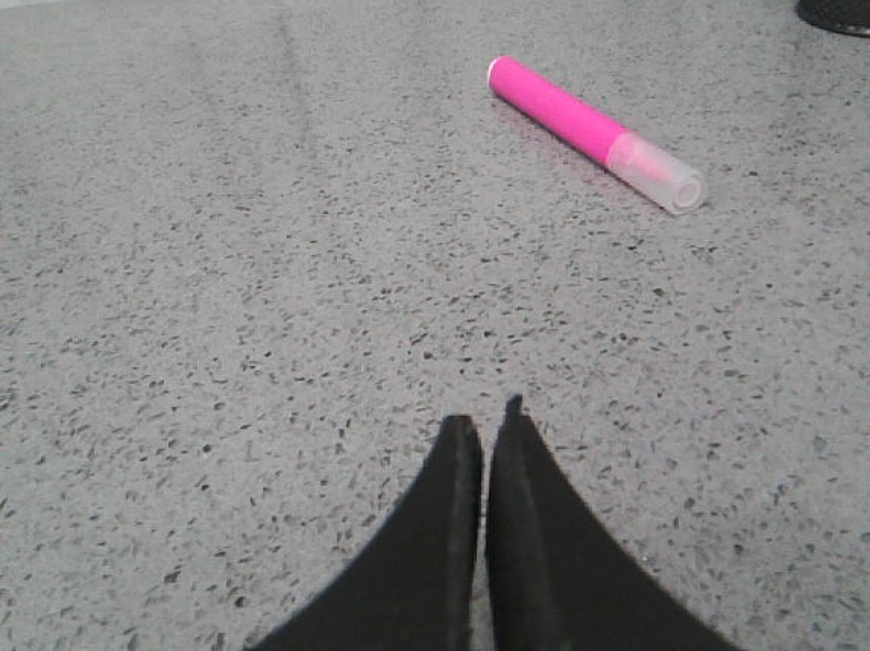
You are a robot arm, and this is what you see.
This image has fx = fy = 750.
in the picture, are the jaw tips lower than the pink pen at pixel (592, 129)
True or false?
True.
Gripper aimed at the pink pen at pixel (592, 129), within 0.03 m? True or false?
False.
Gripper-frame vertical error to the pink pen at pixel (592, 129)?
2.0 cm up.
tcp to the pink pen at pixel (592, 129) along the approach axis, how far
About 17.0 cm.
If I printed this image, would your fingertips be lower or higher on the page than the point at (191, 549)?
Higher.
